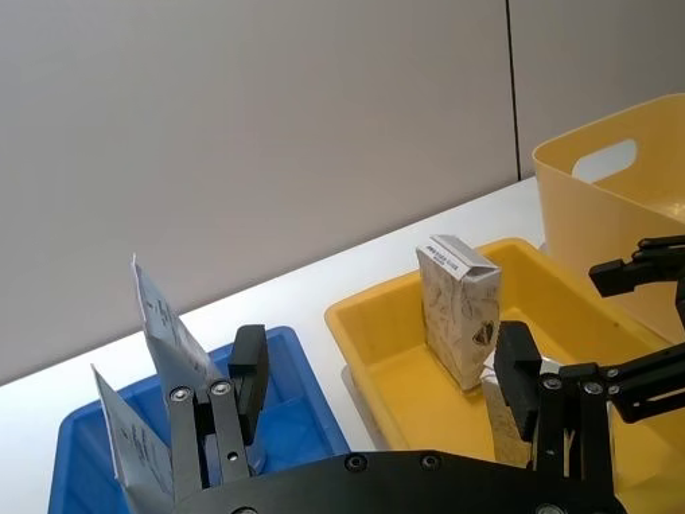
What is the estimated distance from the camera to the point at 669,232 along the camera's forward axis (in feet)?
1.070

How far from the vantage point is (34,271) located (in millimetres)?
497

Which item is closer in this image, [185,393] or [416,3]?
[185,393]

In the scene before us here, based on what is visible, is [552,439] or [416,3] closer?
[552,439]

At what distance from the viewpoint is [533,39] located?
0.633 m

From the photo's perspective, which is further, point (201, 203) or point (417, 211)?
point (417, 211)

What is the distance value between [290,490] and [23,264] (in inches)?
18.51

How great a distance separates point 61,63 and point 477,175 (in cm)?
47.7

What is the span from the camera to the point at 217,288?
58.8 centimetres

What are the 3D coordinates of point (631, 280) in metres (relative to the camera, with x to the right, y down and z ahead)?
(0.149, 0.012, 0.266)

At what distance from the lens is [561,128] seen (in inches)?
28.22

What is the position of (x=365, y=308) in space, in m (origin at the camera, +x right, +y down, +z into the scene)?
(0.019, 0.043, 0.439)

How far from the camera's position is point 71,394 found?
20.75 inches

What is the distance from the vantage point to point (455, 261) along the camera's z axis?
1.236 feet

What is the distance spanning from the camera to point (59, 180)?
47.7cm

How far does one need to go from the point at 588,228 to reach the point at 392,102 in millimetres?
275

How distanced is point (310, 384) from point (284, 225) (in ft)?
0.858

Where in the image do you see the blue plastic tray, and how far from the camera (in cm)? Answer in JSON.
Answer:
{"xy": [318, 397], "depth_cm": 35.3}
